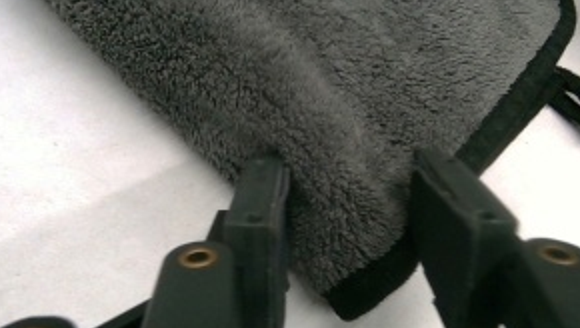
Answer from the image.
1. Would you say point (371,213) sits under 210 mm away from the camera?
Yes.
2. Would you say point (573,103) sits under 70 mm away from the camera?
No.
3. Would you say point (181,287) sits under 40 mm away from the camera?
No.
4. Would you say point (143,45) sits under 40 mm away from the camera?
No.
